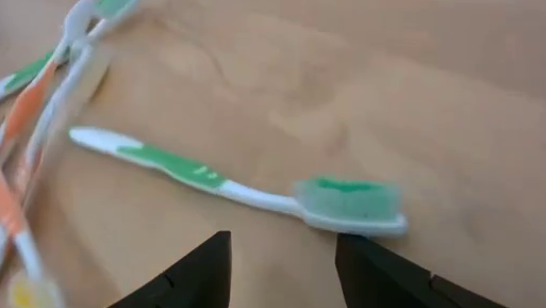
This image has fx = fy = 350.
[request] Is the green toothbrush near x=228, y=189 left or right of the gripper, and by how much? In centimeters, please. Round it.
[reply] 2 centimeters to the left
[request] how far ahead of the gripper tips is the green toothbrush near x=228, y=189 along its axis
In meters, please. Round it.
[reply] 0.03 meters
